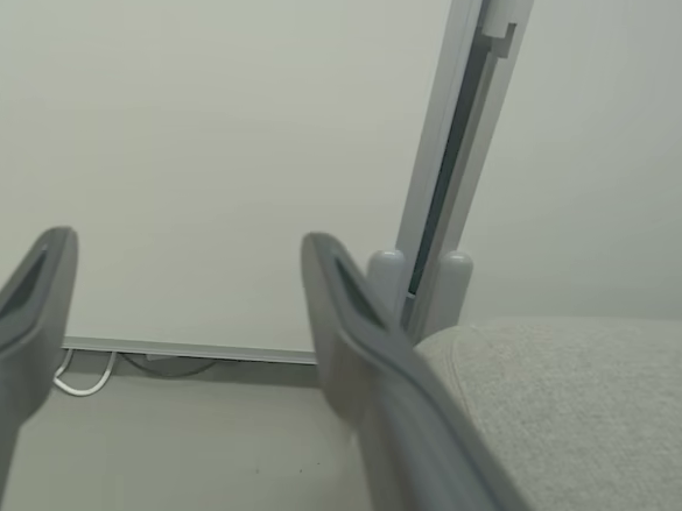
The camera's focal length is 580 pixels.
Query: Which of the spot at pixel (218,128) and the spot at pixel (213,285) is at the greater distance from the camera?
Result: The spot at pixel (213,285), by depth.
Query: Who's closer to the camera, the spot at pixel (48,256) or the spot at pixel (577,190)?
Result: I'd say the spot at pixel (48,256).
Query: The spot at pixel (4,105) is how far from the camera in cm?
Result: I'd say 53.6 cm.
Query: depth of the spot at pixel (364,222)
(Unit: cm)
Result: That's 69.0 cm.
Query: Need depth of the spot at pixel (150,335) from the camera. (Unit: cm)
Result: Somewhere near 72.0 cm.
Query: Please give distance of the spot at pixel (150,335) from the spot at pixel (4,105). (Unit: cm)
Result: It's about 34.2 cm.
